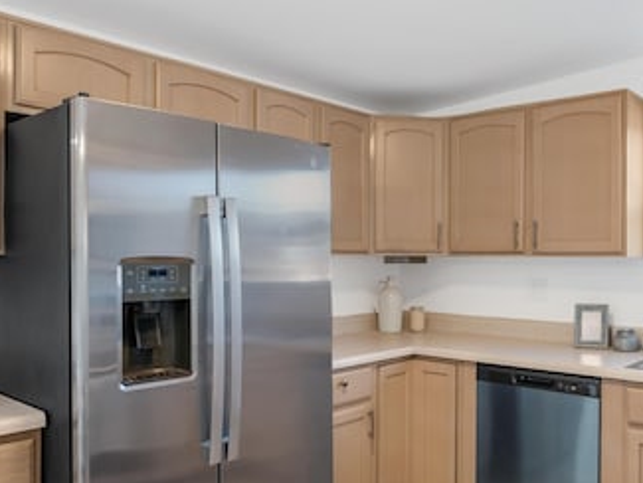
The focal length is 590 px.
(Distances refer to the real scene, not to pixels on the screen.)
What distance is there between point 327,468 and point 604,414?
3.73ft

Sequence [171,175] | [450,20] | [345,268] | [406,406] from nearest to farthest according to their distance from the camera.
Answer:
[171,175], [450,20], [406,406], [345,268]

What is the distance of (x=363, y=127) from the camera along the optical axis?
10.9 feet

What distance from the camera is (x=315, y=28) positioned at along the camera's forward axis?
2.57 metres

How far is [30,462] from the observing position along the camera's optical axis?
6.24ft

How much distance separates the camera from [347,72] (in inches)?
122

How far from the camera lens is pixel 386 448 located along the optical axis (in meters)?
2.82

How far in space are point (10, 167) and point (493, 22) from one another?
1.85 m

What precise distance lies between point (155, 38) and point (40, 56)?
0.58 m

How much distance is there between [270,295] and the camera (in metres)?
2.13

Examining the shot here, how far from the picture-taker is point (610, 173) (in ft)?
8.40

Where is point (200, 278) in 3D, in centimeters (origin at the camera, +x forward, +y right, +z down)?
(198, -36, 12)

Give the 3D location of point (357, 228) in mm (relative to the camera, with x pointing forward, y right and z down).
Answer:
(3274, 215, -69)

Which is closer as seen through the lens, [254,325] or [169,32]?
[254,325]

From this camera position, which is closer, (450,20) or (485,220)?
(450,20)

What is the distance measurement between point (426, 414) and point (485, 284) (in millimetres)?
905

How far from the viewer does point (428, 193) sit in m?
3.29

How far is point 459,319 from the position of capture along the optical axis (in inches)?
137

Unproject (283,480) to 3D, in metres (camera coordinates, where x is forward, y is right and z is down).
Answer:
(2.16, -0.12, 0.86)

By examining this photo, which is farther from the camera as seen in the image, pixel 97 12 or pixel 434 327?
pixel 434 327

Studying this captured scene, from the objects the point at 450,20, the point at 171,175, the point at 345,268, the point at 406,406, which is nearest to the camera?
the point at 171,175

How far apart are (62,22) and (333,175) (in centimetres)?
132

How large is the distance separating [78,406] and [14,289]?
1.86ft
